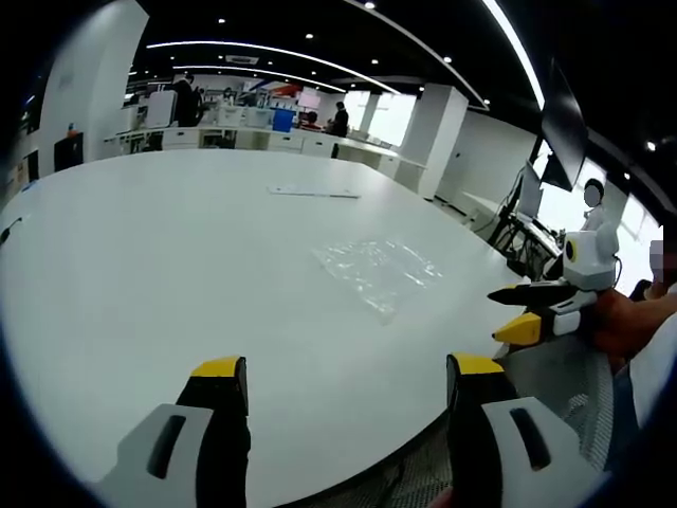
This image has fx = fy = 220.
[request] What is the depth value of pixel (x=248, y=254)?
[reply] 33.0 cm, roughly.
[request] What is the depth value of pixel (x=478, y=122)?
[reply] 390.8 cm, roughly.
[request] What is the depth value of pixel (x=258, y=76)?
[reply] 474.1 cm, roughly.
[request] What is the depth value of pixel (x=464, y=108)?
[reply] 347.2 cm, roughly.
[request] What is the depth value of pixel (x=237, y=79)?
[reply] 434.9 cm, roughly.
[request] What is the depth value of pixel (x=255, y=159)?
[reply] 83.2 cm, roughly.
